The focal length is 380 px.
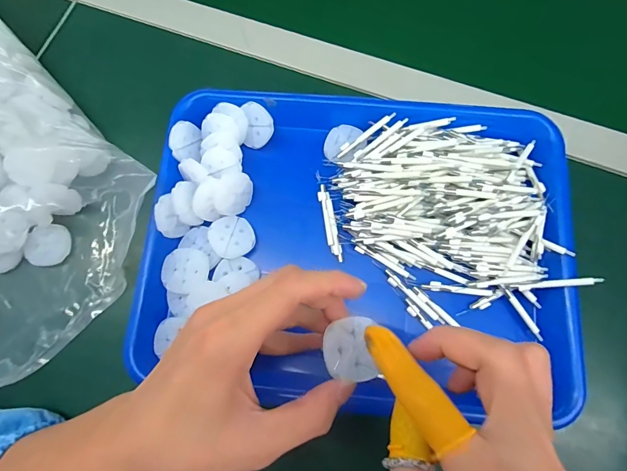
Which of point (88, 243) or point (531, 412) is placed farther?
point (88, 243)

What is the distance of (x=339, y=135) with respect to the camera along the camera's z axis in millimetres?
331

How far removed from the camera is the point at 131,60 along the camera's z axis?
1.485ft

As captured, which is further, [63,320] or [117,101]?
[117,101]

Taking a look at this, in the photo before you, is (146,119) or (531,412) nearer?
(531,412)

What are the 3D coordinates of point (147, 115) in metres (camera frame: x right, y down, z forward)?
(-0.188, -0.135, 0.427)

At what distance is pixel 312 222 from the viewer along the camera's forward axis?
1.053 feet

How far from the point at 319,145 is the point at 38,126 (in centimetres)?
21.8

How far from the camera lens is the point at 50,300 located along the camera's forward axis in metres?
0.314

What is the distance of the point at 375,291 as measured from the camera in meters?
0.306

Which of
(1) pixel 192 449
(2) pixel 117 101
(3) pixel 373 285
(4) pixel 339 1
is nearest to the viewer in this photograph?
(1) pixel 192 449

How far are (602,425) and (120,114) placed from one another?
1.662 feet

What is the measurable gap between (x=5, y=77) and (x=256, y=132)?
0.218 meters

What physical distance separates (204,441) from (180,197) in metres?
0.181

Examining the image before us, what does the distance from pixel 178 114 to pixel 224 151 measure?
2.02 inches

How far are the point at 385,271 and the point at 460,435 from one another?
157 mm

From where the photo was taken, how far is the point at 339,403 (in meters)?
0.204

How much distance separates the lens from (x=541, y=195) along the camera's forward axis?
305mm

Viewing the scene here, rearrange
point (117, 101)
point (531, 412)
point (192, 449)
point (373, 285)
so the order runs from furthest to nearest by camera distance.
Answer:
point (117, 101) > point (373, 285) > point (192, 449) > point (531, 412)

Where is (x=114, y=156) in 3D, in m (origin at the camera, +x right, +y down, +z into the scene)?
(-0.176, -0.070, 0.334)

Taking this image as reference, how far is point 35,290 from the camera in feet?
1.042

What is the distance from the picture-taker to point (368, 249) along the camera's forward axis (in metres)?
0.309

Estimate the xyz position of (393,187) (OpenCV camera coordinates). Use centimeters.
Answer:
(6.5, -3.9, 30.7)
